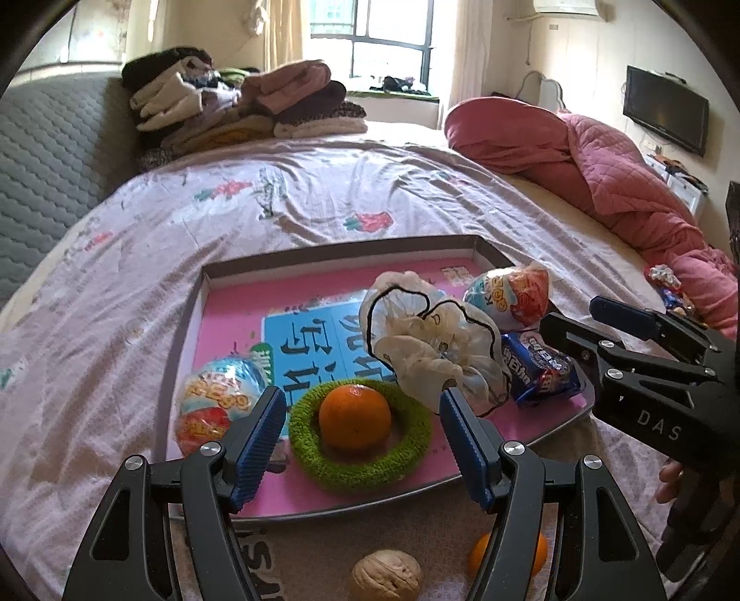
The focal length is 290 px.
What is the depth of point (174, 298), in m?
0.242
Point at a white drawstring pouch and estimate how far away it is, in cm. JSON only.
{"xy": [422, 328], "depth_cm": 17.1}
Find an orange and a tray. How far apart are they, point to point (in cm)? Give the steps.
Orange: pixel (355, 418), depth ≈ 13.6 cm
Tray: pixel (289, 299), depth ≈ 25.2 cm
Gap in the image plane ≈ 9.3 cm
Depth gap = 25.2 - 13.6 = 11.6 cm
Straight-line distance = sqrt(gap in the image plane^2 + depth gap^2) = sqrt(9.3^2 + 11.6^2) = 14.9 cm
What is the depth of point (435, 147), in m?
0.712
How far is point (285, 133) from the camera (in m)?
0.922
